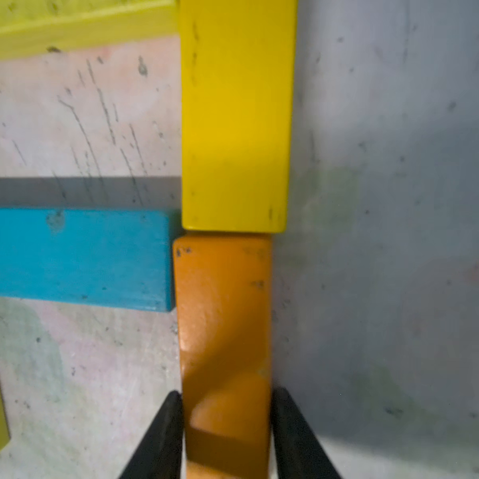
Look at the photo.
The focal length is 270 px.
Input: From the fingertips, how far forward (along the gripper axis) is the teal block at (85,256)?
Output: 0.015 meters
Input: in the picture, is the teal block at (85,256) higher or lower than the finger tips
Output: Higher
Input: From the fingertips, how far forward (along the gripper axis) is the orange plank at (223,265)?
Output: 0.005 meters
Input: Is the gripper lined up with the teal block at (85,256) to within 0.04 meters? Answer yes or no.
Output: No
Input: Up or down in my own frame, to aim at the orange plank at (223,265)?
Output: Up
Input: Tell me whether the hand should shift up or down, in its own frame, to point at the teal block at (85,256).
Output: Up
